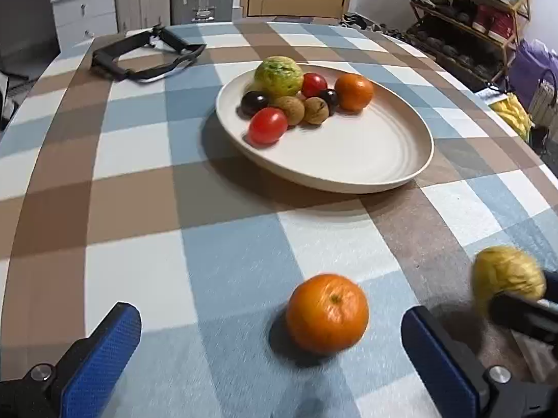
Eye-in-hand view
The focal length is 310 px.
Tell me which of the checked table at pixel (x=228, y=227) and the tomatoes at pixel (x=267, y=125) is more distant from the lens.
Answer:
That's the tomatoes.
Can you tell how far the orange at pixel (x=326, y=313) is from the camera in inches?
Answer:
Close to 5.4 inches.
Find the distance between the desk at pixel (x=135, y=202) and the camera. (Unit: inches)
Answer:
I'd estimate 8.2 inches.
